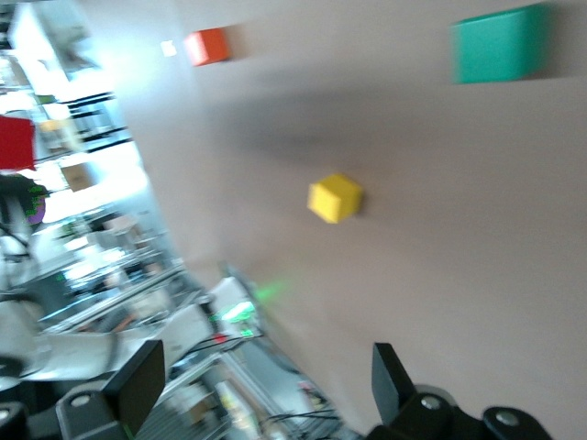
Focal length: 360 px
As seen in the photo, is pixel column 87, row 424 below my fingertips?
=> yes
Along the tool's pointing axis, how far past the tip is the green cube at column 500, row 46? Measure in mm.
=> 122 millimeters
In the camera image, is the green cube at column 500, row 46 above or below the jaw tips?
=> above
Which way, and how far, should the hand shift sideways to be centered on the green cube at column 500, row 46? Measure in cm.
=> right 16.7 centimeters
